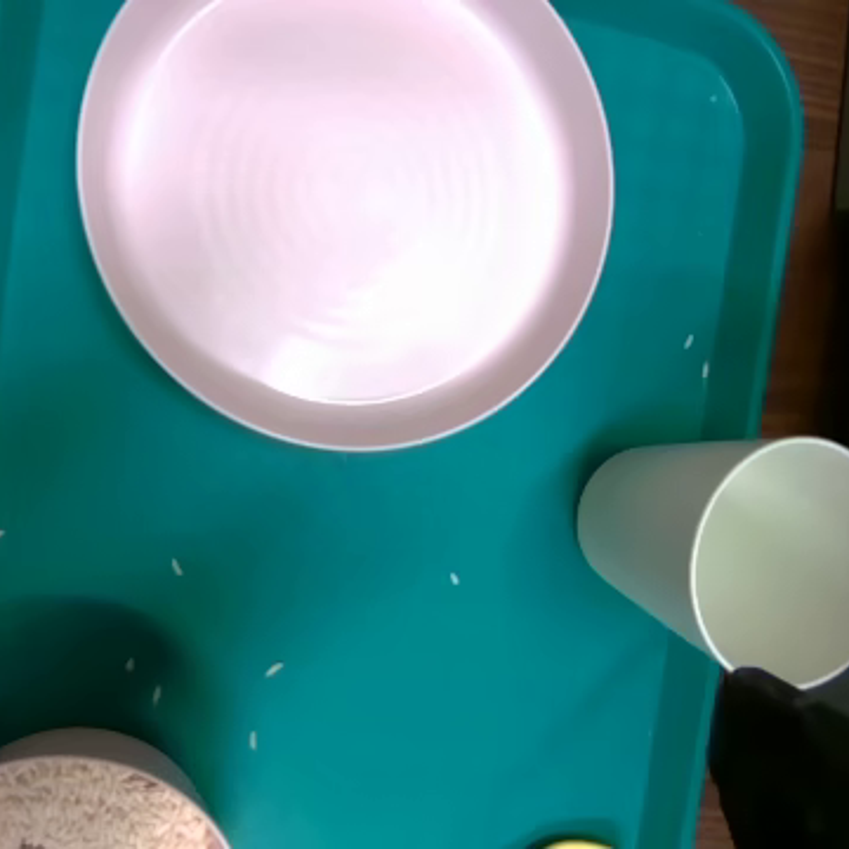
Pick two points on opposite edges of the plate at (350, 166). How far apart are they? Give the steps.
Actual span ≈ 18.5 cm
Edge pixels: (86, 225), (609, 225)
Span in pixels = 609 - 86 = 523 px
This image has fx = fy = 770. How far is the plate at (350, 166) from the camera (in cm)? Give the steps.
Distance from the camera = focal length × actual span / span in pixels = 770 × 18.5 / 523 = 27.2 cm
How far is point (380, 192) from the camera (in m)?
0.279
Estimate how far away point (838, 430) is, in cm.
33.3
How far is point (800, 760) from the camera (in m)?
0.078
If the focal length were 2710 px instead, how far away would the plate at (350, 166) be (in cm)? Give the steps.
Distance from the camera = focal length × actual span / span in pixels = 2710 × 18.5 / 523 = 95.9 cm
